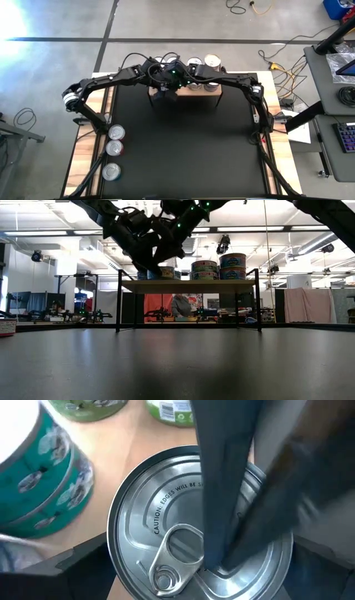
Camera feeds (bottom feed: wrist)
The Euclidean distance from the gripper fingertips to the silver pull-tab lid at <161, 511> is 33mm.
